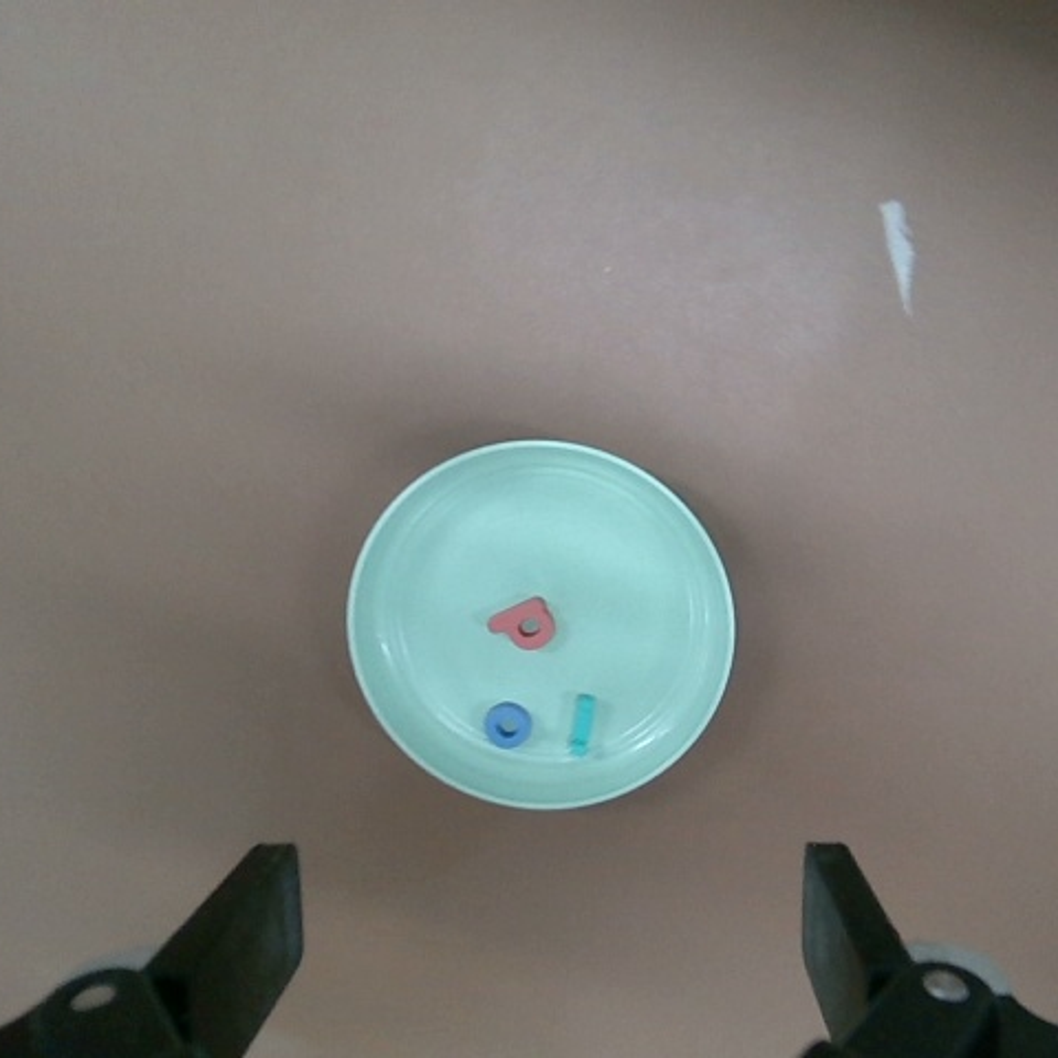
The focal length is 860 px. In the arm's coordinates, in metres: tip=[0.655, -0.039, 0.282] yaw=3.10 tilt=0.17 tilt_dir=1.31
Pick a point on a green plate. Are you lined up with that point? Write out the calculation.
Green plate: pixel (569, 527)
Going straight down, the gripper lands at: (609, 518)
Error right in the image ≈ -0.021 m
Error up in the image ≈ -0.005 m
Image right, in the arm's axes = (cos(yaw), sin(yaw)) = (cos(3.10), sin(3.10)) = (-0.999, 0.042)
Image up, in the arm's axes = (-sin(yaw), cos(yaw)) = (-0.042, -0.999)
Move = error right * image right + error up * image up = -0.021 * (-0.999, 0.042) + (-0.005) * (-0.042, -0.999) = (0.021, 0.004) m
New position = tip + move = (0.655, -0.039) + (0.021, 0.004) = (0.676, -0.035) m
Length of the move = sqrt(0.021^2 + 0.004^2) = 0.021 m
Lined up (within 0.02 m)? 0.021 >= 0.02, so no
